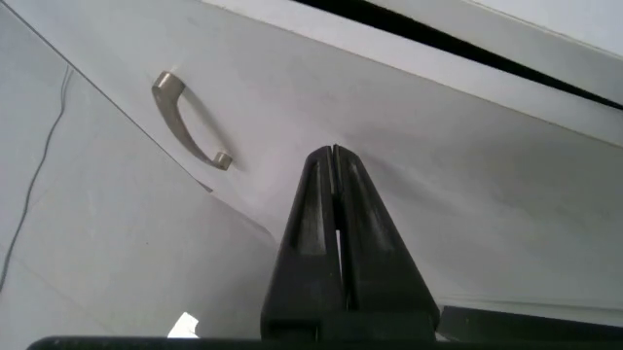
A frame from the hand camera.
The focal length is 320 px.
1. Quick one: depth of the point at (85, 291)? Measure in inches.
36.8 inches, roughly.
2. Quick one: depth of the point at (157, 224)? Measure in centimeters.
I'd say 97.6 centimeters.
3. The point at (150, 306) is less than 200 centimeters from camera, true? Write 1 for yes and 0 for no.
1
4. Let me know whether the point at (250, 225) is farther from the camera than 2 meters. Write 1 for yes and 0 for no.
0
